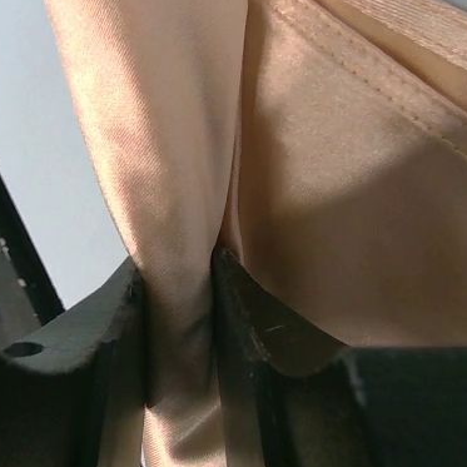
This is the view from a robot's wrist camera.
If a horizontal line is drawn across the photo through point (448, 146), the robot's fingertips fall below it.
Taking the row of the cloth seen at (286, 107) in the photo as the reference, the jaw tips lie below it.
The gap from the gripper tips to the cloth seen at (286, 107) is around 55 mm.
